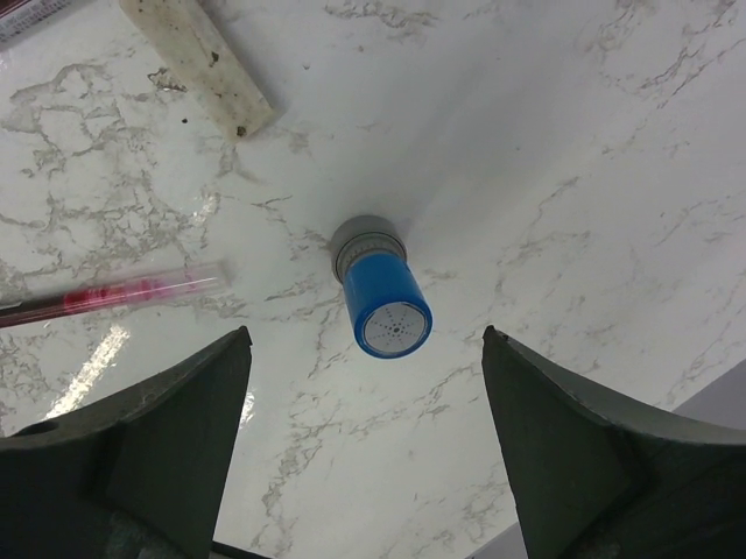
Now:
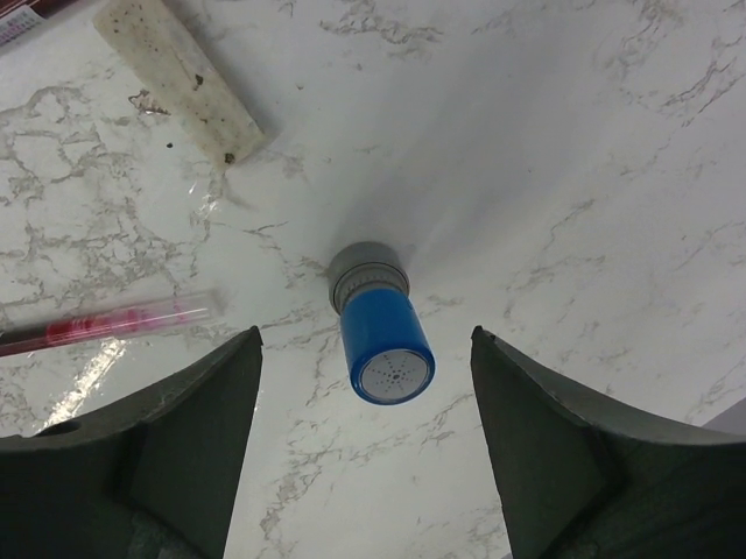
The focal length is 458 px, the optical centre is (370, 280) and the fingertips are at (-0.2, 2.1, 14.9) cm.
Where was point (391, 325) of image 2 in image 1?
[391, 283]
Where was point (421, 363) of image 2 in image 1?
[419, 317]
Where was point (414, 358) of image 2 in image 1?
[413, 311]
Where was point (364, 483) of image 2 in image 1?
[363, 458]
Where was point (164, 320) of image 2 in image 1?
[176, 289]
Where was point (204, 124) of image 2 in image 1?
[218, 98]
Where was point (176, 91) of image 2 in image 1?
[194, 67]
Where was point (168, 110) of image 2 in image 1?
[185, 85]
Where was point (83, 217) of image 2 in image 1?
[101, 189]
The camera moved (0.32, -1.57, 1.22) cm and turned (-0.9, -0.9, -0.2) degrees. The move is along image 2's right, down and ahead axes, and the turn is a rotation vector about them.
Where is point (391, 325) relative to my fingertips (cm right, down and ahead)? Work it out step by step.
Same point in image 1: (391, 283)
Lens distortion: small
Corrected for the turn = (391, 283) rotated by (0.9, 0.9, 0.2) degrees = (398, 276)
Parallax in y = 276 - 325 = -49 px
Pixels from centre = 276 - 280 = -4 px
Depth = (focal length * move down - pixels from centre * move ahead) / parallax = (458 * (-1.57) - (-4) * 1.22) / (-49) = (-719.06 - (-4.88)) / (-49) = -714.18 / (-49) = 14.6 cm
Right of the camera = (x - centre x) * depth / focal length = (391 - 370) * 14.6 / 458 = 0.7 cm
Down from the camera = (y - centre y) * depth / focal length = (325 - 280) * 14.6 / 458 = 1.4 cm
Offset = (right, down, depth) - fingertips = (0.7, 1.4, 14.6) - (-0.2, 2.1, 14.9) = (0.9, -0.7, -0.3) cm
If I closed now, would that point be between the fingertips? yes
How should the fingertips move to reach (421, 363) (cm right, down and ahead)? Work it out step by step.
Same point in image 1: (419, 317)
Lens distortion: small
Corrected for the turn = (419, 317) rotated by (0.9, 0.9, 0.2) degrees = (426, 310)
Parallax in y = 310 - 363 = -53 px
Pixels from centre = 310 - 280 = 30 px
Depth = (focal length * move down - pixels from centre * move ahead) / parallax = (458 * (-1.57) - 30 * 1.22) / (-53) = (-719.06 - 36.6) / (-53) = -755.66 / (-53) = 14.3 cm
Right of the camera = (x - centre x) * depth / focal length = (421 - 370) * 14.3 / 458 = 1.6 cm
Down from the camera = (y - centre y) * depth / focal length = (363 - 280) * 14.3 / 458 = 2.6 cm
Offset = (right, down, depth) - fingertips = (1.6, 2.6, 14.3) - (-0.2, 2.1, 14.9) = (1.8, 0.5, -0.6) cm
If I closed now, would that point be between the fingertips? yes
